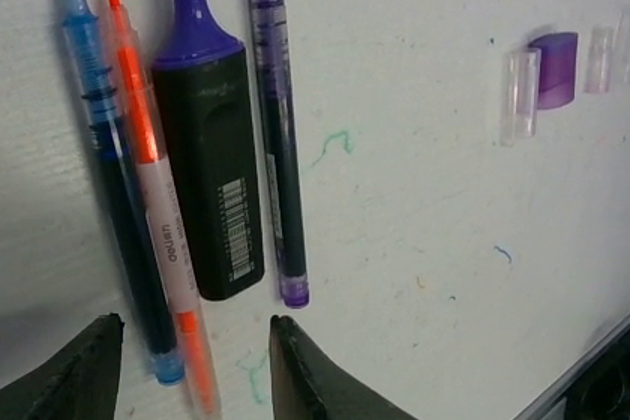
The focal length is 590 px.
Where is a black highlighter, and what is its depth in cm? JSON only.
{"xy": [201, 86], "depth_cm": 15.2}
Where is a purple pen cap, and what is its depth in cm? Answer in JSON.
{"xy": [558, 48], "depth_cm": 26.4}
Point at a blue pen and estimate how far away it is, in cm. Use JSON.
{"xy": [81, 26], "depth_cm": 13.7}
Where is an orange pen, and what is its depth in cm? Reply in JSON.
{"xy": [144, 131], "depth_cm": 15.3}
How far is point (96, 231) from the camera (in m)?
0.163
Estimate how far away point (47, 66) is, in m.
0.142
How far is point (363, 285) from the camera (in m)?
0.244
